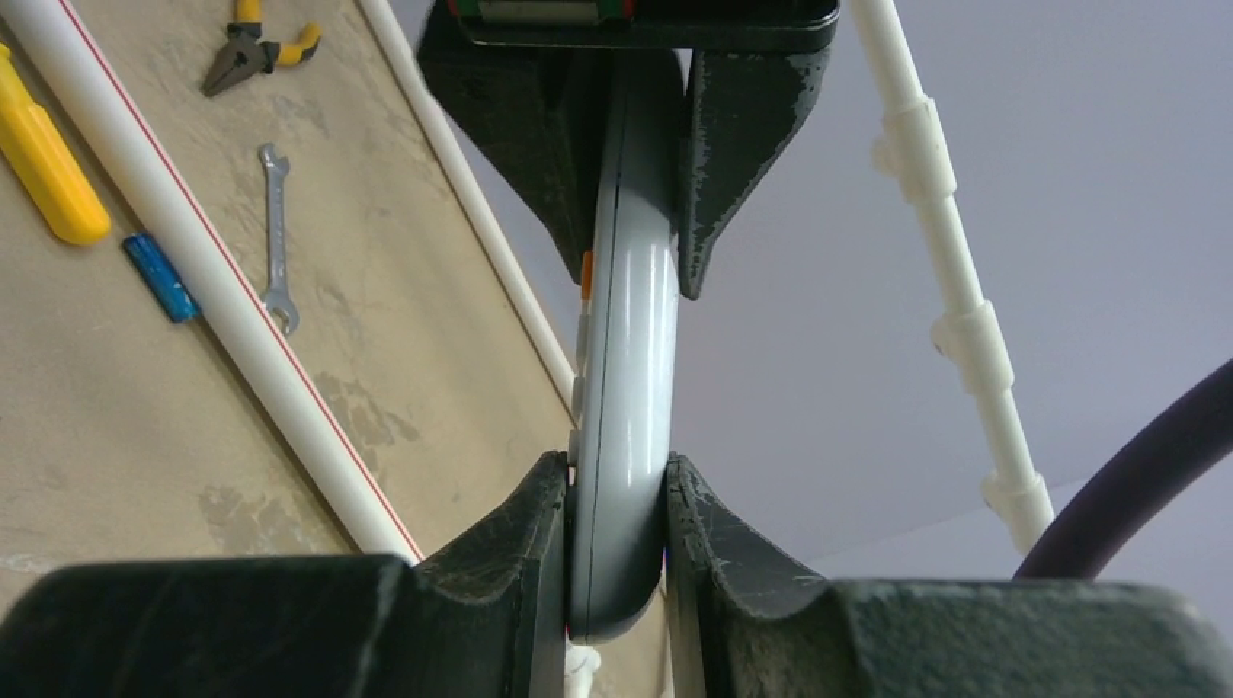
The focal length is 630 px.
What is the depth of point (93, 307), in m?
0.26
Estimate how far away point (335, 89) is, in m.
0.50
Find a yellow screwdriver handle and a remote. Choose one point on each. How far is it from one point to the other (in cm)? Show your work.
Yellow screwdriver handle: at (42, 167), depth ≈ 25.0 cm
Remote: at (624, 364), depth ≈ 12.7 cm
Offset across the image ≈ 24.6 cm
Depth offset = 25.0 − 12.7 = 12.3 cm
Straight-line distance = √(offset across the image² + depth offset²) = √(24.6² + 12.3²) = 27.5 cm
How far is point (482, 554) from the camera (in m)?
0.08
